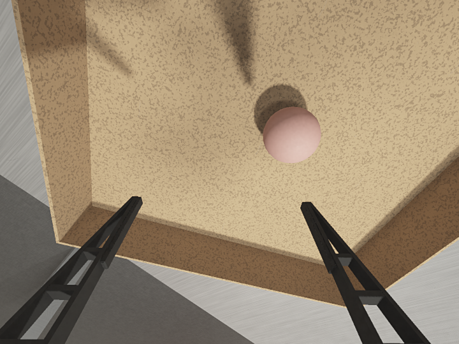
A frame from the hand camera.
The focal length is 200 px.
Along the approach vector, what's the offset from the TCP to the tray at pixel column 207, row 112? Spell it out.
three inches
Tell me if the tool tip is pointed at the ball at pixel column 292, row 134 with no more than 1 inch of miss. Answer yes or no.
no
gripper has to go right for the tray at pixel column 207, row 112? Answer yes or no.
no
How far away along the pointing direction is the ball at pixel column 292, row 134 from the gripper fingertips? Spell it out.
two inches
The spot at pixel column 99, row 89, relative to the gripper: left side or right side?
left
Is the spot at pixel column 214, row 179 on the left or right of the gripper as seen in the photo?
left
how far the spot at pixel column 447, row 145 from gripper fingers
Spell it out.
eight inches
